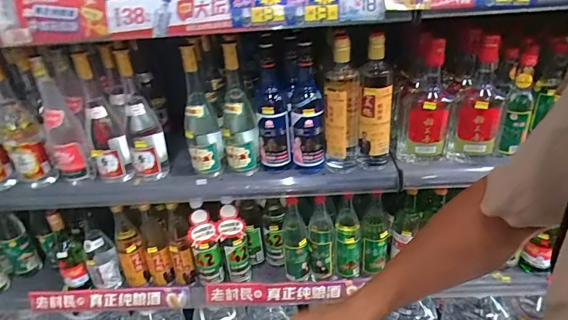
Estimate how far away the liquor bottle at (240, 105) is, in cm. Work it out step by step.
Edge pixels: (229, 36), (247, 175)
True span ≈ 28.1 cm
Apparent span = √((247 - 229)² + (175 - 36)²) = 140 px
Focal length ≈ 370 px
Depth = focal length · true span / apparent span = 370 · 28.1 / 140 = 74.3 cm
